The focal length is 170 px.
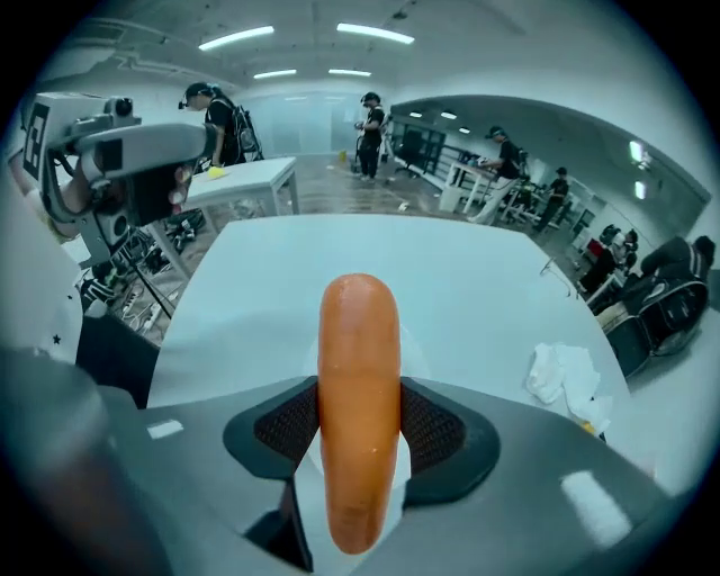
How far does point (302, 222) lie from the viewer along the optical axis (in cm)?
35.9

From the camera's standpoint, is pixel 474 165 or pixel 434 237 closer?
pixel 434 237

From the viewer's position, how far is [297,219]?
0.366 m

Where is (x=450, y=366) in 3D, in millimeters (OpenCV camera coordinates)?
(106, 89, 177)

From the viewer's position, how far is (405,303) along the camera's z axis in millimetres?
235

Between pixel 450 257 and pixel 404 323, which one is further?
pixel 450 257

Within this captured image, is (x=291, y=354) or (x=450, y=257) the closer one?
(x=291, y=354)

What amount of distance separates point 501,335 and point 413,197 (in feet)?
9.667

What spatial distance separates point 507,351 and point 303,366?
27.3 cm

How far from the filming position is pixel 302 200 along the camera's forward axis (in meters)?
2.259

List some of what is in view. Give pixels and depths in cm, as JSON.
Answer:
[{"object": "orange sausage", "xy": [361, 399], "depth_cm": 7.4}]

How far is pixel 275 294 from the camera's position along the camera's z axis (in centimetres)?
22.8

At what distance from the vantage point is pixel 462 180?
2630 millimetres

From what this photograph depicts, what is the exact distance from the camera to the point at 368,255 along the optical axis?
29.9 cm

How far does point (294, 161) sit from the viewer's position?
774mm

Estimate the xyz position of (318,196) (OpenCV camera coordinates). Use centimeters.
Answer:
(-62.9, -143.4, 236.6)

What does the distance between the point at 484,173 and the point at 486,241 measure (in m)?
2.819

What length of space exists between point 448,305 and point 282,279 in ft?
0.833
